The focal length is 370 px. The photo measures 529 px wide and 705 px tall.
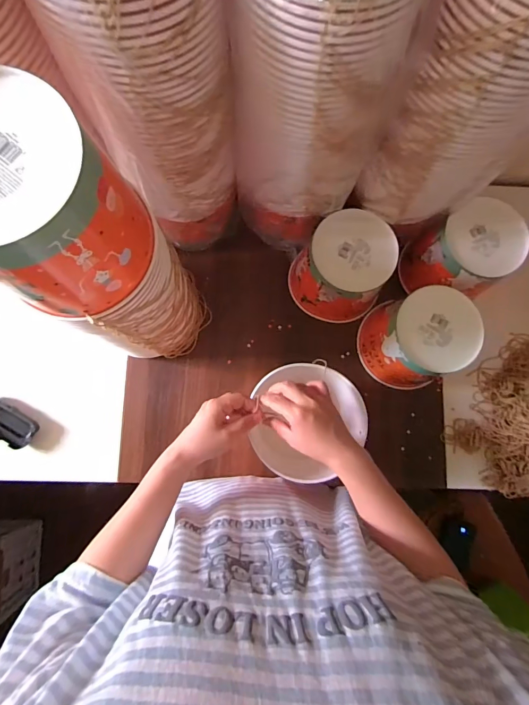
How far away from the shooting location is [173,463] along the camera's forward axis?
0.419m

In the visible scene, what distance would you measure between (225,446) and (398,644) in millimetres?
247

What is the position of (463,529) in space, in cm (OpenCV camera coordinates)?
(49.9, 44.2, 91.7)

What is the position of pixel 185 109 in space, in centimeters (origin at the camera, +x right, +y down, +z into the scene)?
(-7.8, -23.8, 35.9)

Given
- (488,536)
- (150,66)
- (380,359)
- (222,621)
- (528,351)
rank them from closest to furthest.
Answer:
1. (222,621)
2. (150,66)
3. (380,359)
4. (528,351)
5. (488,536)

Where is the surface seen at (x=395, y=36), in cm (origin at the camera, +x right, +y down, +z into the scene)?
(10.4, -25.0, 29.0)

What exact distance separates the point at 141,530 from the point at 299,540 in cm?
17.6

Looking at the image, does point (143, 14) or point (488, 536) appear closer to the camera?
point (143, 14)

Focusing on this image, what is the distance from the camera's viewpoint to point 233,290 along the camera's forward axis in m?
0.673

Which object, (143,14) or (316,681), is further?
(143,14)

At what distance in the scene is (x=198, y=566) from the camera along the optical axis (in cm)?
33.0

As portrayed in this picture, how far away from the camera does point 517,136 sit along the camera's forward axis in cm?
41.0

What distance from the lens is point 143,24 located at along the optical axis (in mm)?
272

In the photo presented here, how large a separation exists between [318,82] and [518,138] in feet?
0.835

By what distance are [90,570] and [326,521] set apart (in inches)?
10.36

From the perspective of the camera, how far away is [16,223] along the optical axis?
0.242 meters

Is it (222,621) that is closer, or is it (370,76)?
(222,621)

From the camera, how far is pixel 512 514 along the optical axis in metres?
0.947

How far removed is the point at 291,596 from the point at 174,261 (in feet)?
1.241

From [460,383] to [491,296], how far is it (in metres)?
0.181

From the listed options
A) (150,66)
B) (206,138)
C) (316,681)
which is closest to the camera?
(316,681)

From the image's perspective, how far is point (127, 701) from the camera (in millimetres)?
215

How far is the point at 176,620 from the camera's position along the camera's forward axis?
0.265 metres
